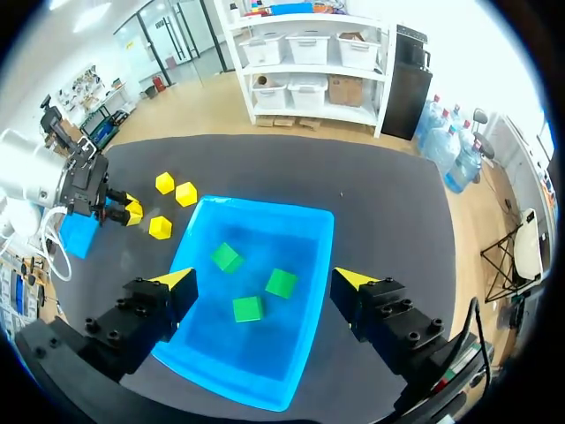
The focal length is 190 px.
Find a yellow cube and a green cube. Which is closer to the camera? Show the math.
Yellow cube: pixel (187, 194), depth ≈ 30.7 cm
Green cube: pixel (281, 283), depth ≈ 21.0 cm
Depths: 21.0 < 30.7
Answer: green cube
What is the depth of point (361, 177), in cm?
29.9
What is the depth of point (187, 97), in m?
2.360
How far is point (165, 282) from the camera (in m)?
0.080
